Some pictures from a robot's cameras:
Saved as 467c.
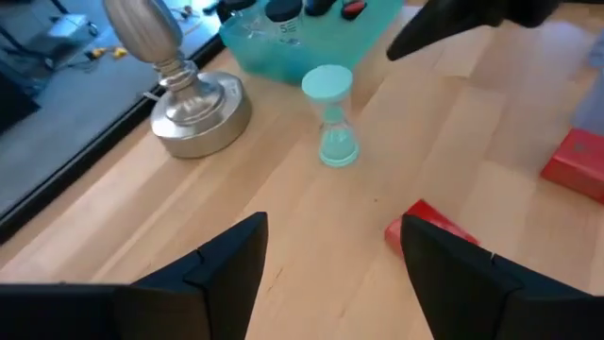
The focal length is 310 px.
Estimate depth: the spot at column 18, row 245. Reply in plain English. From the viewpoint of this photo, the spot at column 18, row 245 is 353 mm away.
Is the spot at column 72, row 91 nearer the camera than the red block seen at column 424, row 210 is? no
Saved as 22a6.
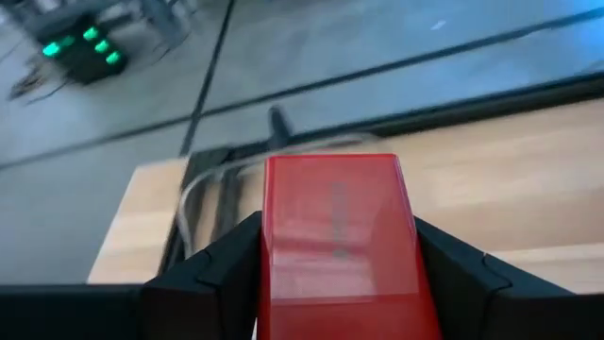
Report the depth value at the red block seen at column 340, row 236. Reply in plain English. The red block seen at column 340, row 236 lies at roughly 88 mm from the camera.
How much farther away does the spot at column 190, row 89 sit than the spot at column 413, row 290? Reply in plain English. In this image, the spot at column 190, row 89 is behind the spot at column 413, row 290 by roughly 2228 mm.
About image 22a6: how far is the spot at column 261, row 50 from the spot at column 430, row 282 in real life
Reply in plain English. The vector from the spot at column 430, row 282 to the spot at column 261, row 50 has a length of 2483 mm.
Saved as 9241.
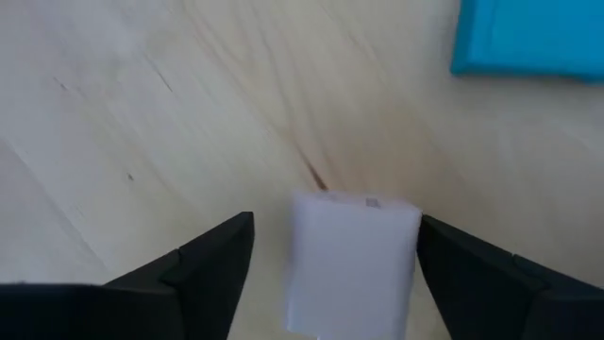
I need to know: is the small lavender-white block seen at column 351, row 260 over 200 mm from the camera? no
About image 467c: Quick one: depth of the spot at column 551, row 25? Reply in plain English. The spot at column 551, row 25 has a depth from the camera of 396 mm.
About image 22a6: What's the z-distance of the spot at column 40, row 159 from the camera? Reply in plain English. The photo places the spot at column 40, row 159 at a depth of 2401 mm.
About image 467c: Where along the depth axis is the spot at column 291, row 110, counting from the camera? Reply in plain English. Relative to the camera, the spot at column 291, row 110 sits at a depth of 398 mm.
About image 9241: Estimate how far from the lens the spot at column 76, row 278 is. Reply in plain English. Relative to the camera, the spot at column 76, row 278 sits at a depth of 134 mm.
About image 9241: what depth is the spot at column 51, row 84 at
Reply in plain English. In camera coordinates, the spot at column 51, row 84 has a depth of 126 mm.
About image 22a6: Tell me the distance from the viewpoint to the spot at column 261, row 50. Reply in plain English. Measured from the camera, the spot at column 261, row 50 is 2337 mm away.
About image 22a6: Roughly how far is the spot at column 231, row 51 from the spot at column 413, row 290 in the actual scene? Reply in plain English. The straight-line distance between the spot at column 231, row 51 and the spot at column 413, row 290 is 2667 mm.
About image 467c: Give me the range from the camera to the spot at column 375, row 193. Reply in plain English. The photo places the spot at column 375, row 193 at a depth of 301 mm.
